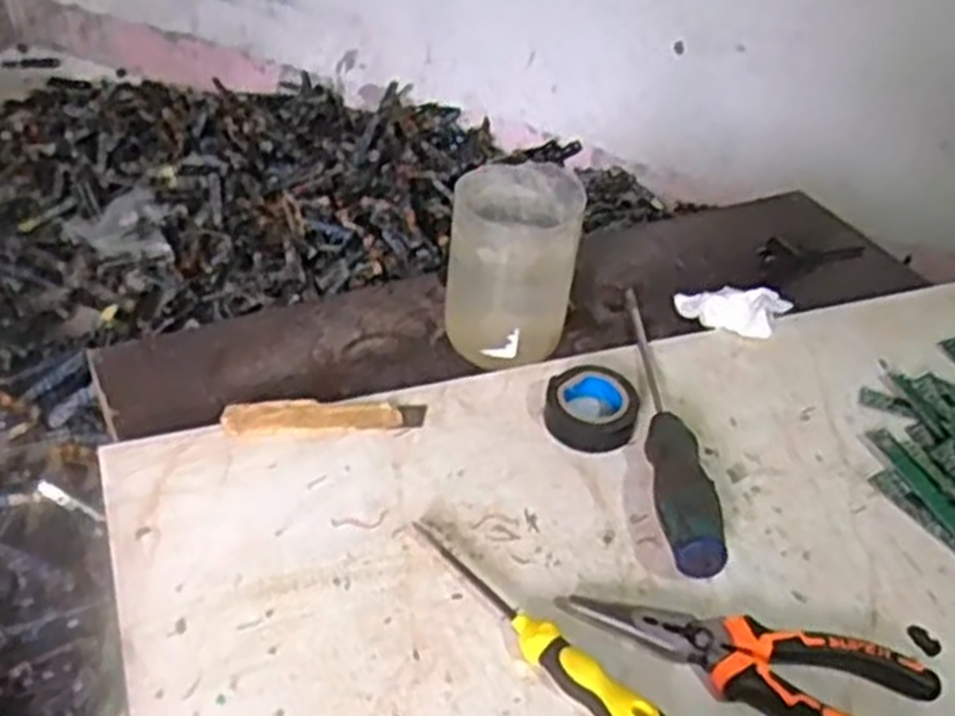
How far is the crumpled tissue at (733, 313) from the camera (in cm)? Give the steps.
Opposite edges: (675, 307), (793, 307)
True size across the line of sight ≈ 7.7 cm
Size in pixels = 793 − 675 = 118 px
Focal length ≈ 970 px
Distance from the camera = focal length × true size / size in pixels = 970 × 7.7 / 118 = 63.3 cm
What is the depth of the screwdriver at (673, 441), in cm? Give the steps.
Opposite edges: (626, 290), (708, 578)
True size across the line of sight ≈ 17.0 cm
Size in pixels = √((708 − 626)² + (578 − 290)²) = 299 px
Distance from the camera = focal length × true size / size in pixels = 970 × 17.0 / 299 = 55.2 cm
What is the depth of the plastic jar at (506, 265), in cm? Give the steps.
Opposite edges: (525, 161), (507, 368)
True size across the line of sight ≈ 12.5 cm
Size in pixels = √((525 − 507)² + (368 − 161)²) = 208 px
Distance from the camera = focal length × true size / size in pixels = 970 × 12.5 / 208 = 58.3 cm
